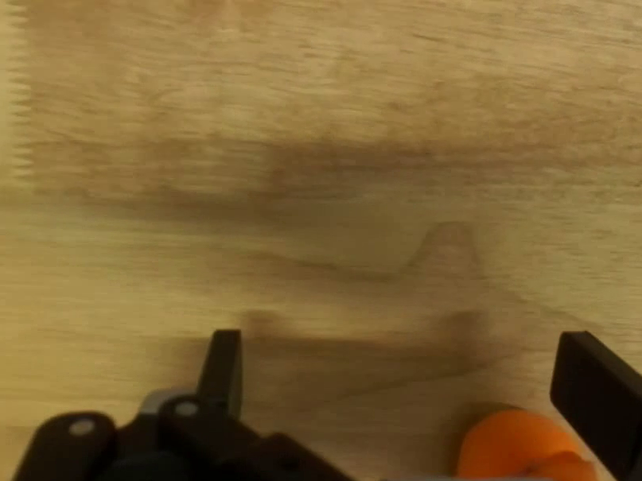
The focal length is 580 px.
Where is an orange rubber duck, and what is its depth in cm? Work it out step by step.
Position in the image: (512, 448)
Endpoints: (463, 440), (582, 455)
Size in pixels = √((582 − 463)² + (455 − 440)²) = 120 px
True size ≈ 3.7 cm
Depth = focal length × true size / size in pixels = 580 × 3.7 / 120 = 17.9 cm
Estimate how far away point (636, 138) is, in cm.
17.9
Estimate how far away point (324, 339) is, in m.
0.19
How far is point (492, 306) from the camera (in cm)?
18.8
